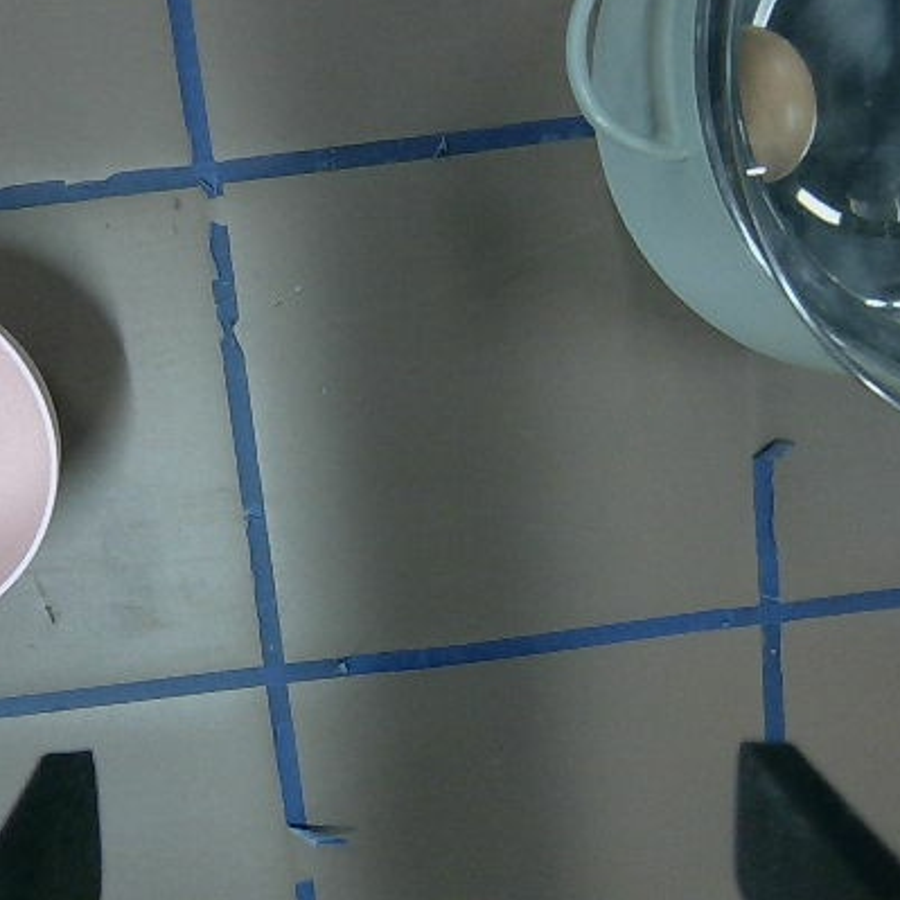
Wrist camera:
The egg within 20 centimetres of the fingers' ends? No.
